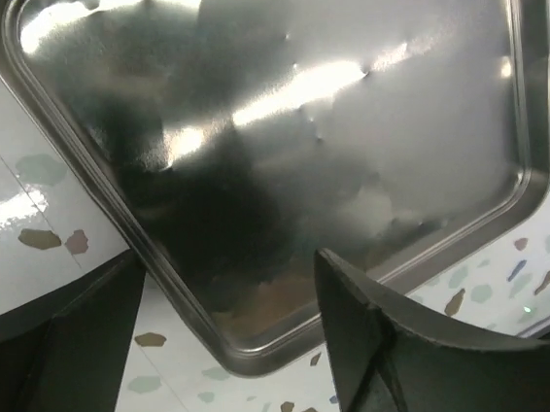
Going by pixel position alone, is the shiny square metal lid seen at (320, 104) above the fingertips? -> Yes.
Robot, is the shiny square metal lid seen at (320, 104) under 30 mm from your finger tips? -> No.
